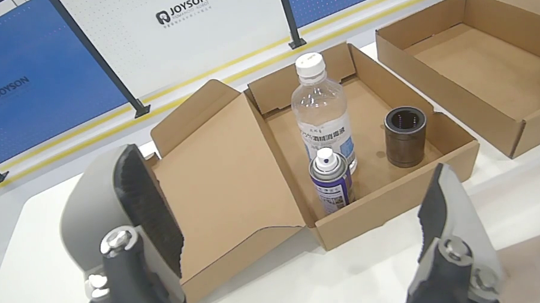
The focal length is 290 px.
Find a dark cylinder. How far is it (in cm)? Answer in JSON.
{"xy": [407, 136], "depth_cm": 35.1}
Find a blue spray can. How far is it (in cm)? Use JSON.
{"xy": [330, 179], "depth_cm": 30.4}
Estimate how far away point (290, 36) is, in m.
2.48
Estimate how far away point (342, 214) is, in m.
0.30
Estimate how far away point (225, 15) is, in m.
2.23
